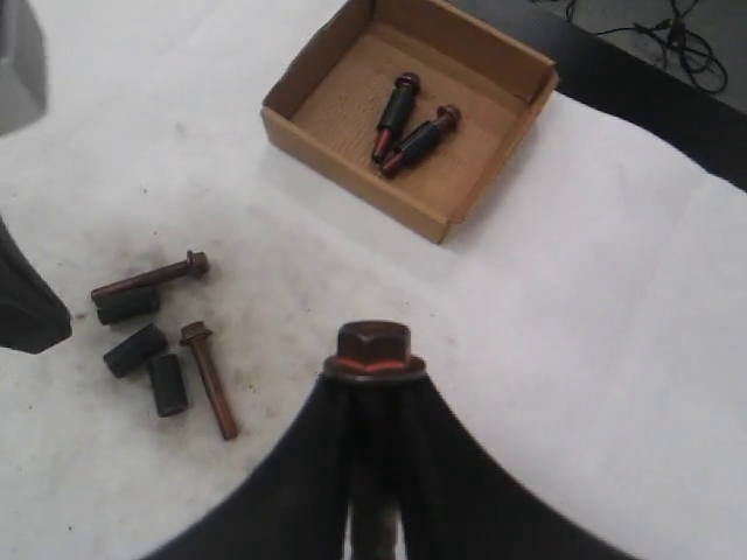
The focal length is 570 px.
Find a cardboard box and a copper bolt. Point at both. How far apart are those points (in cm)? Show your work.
Cardboard box: pixel (322, 110), depth ≈ 43.8 cm
Copper bolt: pixel (195, 333), depth ≈ 36.0 cm
Difference in the image plane ≈ 17.5 cm
Depth difference = 43.8 − 36.0 = 7.8 cm
Straight-line distance = √(difference in the image plane² + depth difference²) = √(17.5² + 7.8²) = 19.2 cm
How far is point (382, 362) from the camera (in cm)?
11.2
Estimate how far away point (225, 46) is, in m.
0.453
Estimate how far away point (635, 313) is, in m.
0.398
